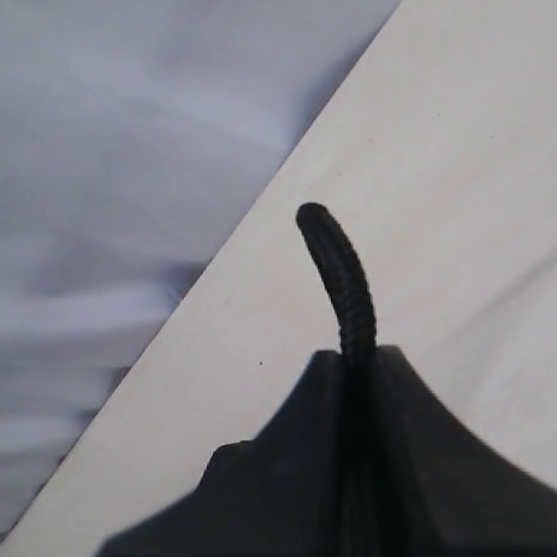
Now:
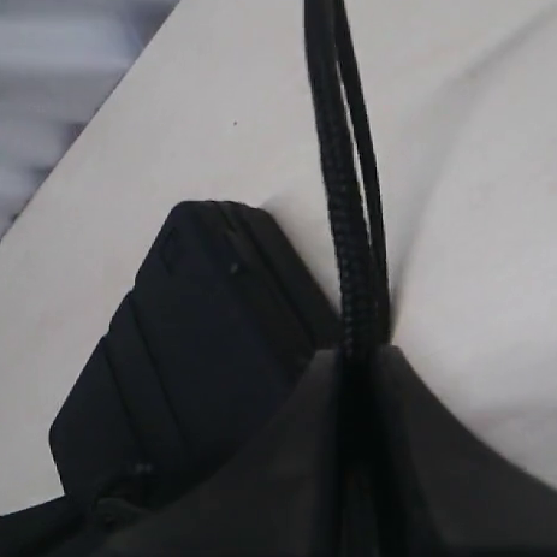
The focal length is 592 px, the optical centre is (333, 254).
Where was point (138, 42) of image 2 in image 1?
[176, 296]
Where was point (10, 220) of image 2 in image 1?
[56, 463]
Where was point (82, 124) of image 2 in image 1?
[126, 368]
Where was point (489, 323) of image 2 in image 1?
hidden
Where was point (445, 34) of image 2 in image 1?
[421, 285]
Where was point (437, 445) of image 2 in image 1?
on the gripper
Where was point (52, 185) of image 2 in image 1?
[96, 426]
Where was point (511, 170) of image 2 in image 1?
[493, 393]
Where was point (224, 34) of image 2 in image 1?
[245, 288]
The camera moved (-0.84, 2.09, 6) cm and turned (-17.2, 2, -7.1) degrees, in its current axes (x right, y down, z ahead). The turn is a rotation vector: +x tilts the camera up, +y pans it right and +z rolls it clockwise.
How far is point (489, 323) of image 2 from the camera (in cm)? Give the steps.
Match in image 1: hidden, so can't triangulate
Estimated depth ≈ 24.4 cm
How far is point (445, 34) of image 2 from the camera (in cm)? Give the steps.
Match in image 1: (421, 285)
Lens distortion: small
With the camera's turn undone = (421, 285) rotated by (17.2, -2, 7.1) degrees = (409, 115)
Disparity in y = 115 - 34 = 81 px
Pixels from centre = 115 - 254 = -139 px
Depth = (focal length · move down - pixels from centre · move ahead) / disparity = (592 · 2.09 - (-139) · 6) / 81 = (1237.28 - (-834)) / 81 = 2071.28 / 81 = 25.6 cm
